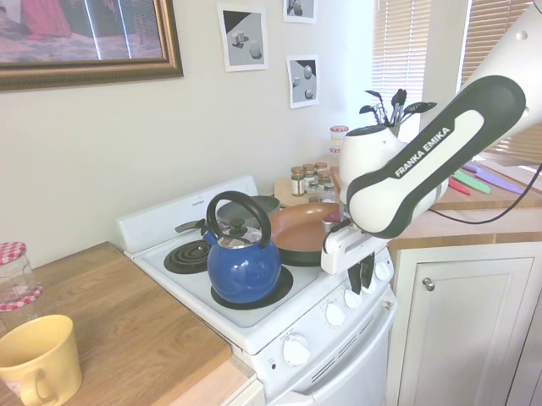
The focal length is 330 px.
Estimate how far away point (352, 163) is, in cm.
55.6
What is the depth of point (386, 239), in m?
0.683
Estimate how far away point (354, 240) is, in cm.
61.8
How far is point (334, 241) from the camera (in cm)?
59.1
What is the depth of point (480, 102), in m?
0.343
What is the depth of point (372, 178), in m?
0.450
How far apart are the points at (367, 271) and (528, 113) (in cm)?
43.3
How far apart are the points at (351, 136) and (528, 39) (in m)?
0.255
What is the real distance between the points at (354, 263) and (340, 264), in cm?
5.6
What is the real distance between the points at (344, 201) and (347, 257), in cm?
10.5
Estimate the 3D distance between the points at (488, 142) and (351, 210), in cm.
18.7
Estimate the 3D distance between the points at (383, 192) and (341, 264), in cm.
21.5
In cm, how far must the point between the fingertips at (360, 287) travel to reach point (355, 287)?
2.7
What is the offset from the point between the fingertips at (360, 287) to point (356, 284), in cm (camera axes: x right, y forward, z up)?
-1.5, -3.1, 1.3
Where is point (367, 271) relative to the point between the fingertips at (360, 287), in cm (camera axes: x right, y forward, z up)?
1.1, -1.9, 3.7
